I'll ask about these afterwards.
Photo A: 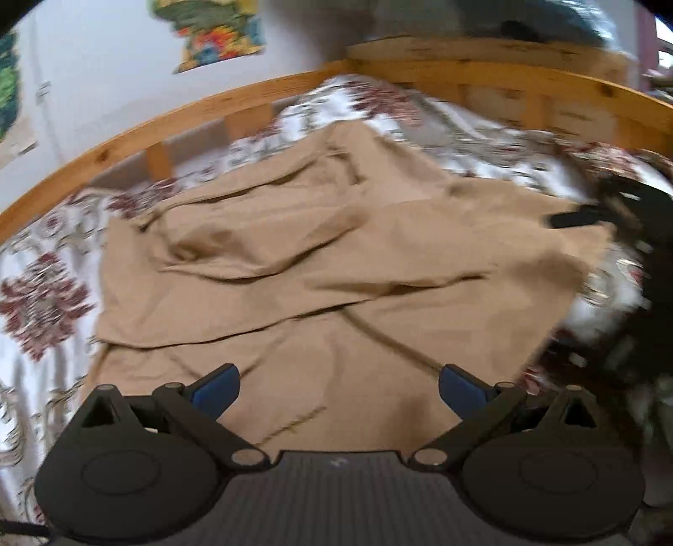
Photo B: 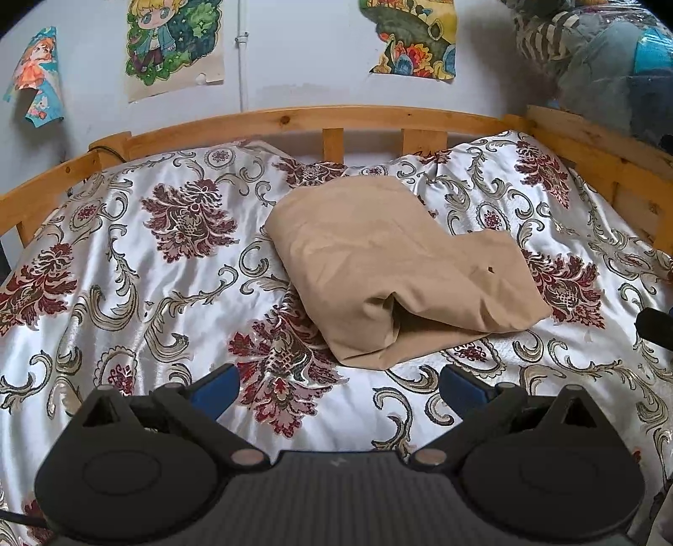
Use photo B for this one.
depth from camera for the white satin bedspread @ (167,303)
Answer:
roughly 318 millimetres
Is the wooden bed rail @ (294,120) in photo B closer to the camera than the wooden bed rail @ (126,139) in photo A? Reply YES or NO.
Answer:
NO
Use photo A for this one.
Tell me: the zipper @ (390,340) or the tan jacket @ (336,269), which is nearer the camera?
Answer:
the zipper
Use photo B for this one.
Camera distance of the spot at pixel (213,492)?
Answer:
roughly 46 millimetres
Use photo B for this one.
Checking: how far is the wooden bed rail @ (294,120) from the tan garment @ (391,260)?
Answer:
roughly 501 millimetres
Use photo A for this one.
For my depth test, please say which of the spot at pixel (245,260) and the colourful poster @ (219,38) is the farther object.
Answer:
the colourful poster @ (219,38)
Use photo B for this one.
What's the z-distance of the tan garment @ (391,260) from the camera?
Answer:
roughly 265 millimetres
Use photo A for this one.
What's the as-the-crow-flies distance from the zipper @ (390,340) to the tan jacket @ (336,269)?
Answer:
roughly 98 millimetres
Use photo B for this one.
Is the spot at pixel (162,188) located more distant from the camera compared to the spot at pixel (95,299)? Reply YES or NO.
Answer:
YES
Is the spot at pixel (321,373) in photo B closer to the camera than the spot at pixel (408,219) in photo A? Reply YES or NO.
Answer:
YES
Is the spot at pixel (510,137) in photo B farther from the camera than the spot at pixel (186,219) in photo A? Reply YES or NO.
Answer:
YES
